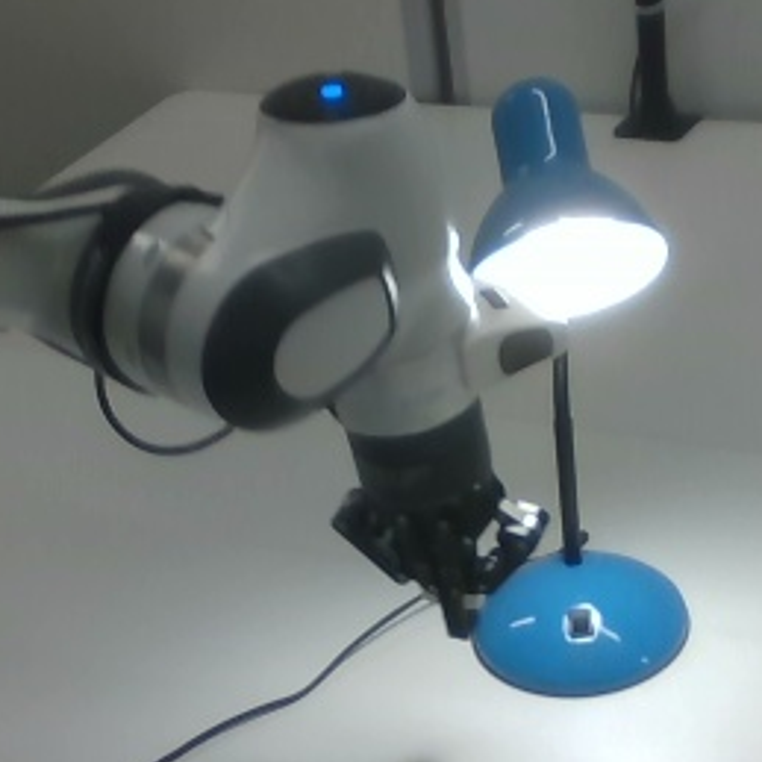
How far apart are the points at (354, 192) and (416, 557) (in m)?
0.259
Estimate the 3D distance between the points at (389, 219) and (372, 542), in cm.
24.4
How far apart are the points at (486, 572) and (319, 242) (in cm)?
26.3
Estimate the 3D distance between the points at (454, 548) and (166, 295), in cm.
26.0
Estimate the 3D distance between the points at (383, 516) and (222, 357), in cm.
23.4
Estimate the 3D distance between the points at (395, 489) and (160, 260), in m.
0.200
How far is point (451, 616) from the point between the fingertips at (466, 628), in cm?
2.3
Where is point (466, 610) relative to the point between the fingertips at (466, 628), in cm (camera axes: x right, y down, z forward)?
-0.1, -1.2, -2.2
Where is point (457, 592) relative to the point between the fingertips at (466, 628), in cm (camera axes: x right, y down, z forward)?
-0.6, -2.3, -3.8
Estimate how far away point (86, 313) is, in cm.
83.9
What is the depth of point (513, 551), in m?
0.979
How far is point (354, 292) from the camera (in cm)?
81.0
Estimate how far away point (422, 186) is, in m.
0.839
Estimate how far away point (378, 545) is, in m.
1.020
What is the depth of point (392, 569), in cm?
102.7
